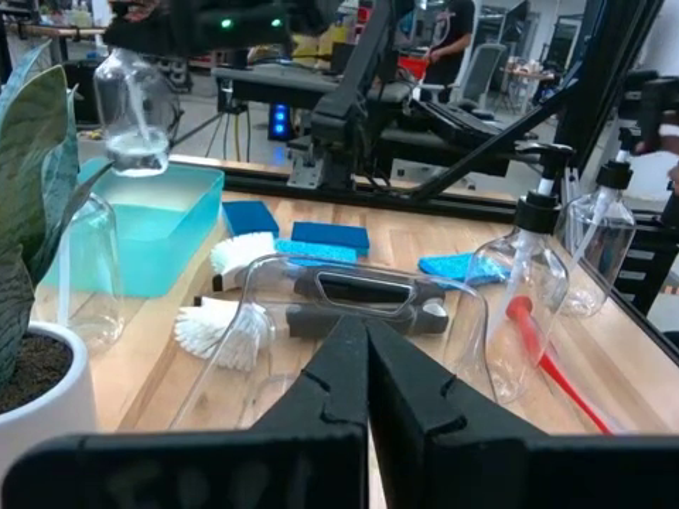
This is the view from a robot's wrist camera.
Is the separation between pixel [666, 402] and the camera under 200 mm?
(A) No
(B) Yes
(A)
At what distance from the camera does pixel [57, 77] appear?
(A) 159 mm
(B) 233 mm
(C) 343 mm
(A)
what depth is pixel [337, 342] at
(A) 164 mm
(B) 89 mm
(B)
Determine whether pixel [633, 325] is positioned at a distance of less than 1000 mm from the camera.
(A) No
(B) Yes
(B)
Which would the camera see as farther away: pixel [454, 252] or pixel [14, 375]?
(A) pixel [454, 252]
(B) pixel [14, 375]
(A)
